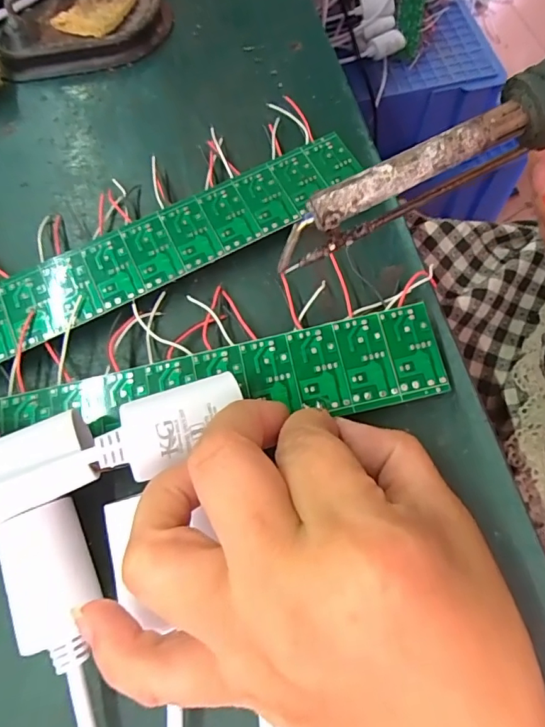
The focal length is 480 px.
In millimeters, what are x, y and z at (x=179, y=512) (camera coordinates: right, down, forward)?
(-27, 42, 148)

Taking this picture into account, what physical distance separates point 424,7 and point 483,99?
0.16 meters

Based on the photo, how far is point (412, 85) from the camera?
65.1 cm

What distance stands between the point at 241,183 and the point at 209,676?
19.4cm

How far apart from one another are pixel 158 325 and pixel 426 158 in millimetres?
139

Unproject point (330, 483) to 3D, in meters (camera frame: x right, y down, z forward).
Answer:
(0.016, 0.031, 0.134)

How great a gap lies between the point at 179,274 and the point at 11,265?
0.10m

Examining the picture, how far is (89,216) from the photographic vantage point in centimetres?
24.8

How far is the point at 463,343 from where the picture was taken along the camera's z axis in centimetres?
31.0

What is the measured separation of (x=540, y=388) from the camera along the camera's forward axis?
27.1cm

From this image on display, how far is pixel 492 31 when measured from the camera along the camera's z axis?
53.43 inches

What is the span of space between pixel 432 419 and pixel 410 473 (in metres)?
0.04

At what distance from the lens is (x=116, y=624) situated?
152mm

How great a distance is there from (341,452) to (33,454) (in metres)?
0.10

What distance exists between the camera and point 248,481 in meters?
0.13

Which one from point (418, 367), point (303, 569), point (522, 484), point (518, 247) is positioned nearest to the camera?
point (303, 569)

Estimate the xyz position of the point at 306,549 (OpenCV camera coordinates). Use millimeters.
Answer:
(8, 44, 126)

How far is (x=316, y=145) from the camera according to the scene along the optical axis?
0.766 feet

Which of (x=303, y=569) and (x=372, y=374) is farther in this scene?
(x=372, y=374)

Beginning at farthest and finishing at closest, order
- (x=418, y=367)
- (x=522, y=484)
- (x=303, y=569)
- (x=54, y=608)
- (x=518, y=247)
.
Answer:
(x=518, y=247)
(x=522, y=484)
(x=418, y=367)
(x=54, y=608)
(x=303, y=569)

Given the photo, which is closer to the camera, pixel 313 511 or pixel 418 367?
pixel 313 511

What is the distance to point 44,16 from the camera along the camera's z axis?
0.28m

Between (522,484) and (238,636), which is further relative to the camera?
(522,484)
